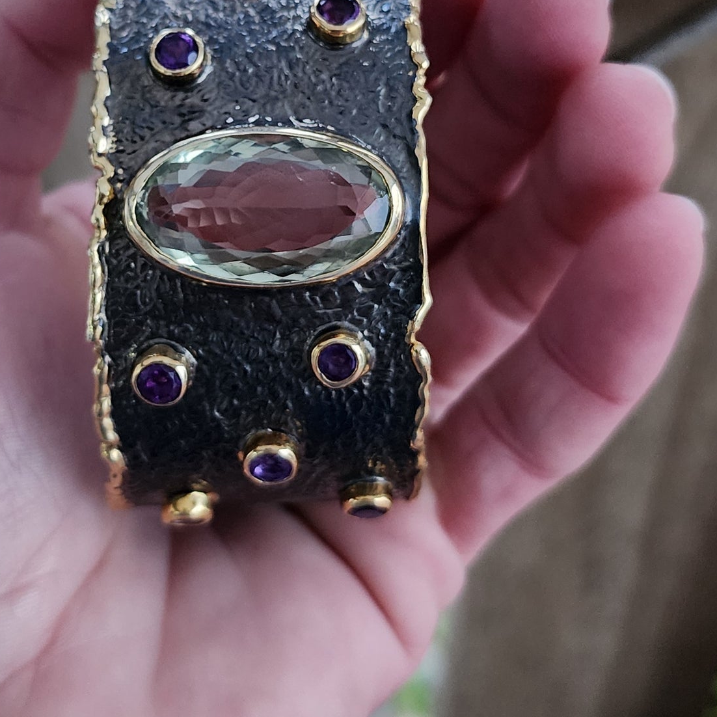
Query: Can you estimate how far the gold bezel setting at (245,273) is from the wide cuff bangle at (259,219)? Reply in plain English.
Result: About 0.6cm.
Query: From the camera's point of view, which is nearer: the point at (6,268) or the wide cuff bangle at (259,219)? Reply in plain English.
Result: That's the wide cuff bangle at (259,219).
Query: How far back from the lens is the point at (208,319)? Reply in plain English.
Result: 16.3cm or so.
Query: What distance is there between the point at (371,438) and the point at (194,639)? Reply in plain English.
Result: Roughly 3.3cm.
Query: Tell me the distance from the camera to the gold bezel setting at (245,273). Reply in plain English.
Result: The gold bezel setting at (245,273) sits about 16.2cm away.
Query: What's the distance from my viewpoint to the point at (194,639)? Reply in plain English.
Result: About 17.5cm from the camera.
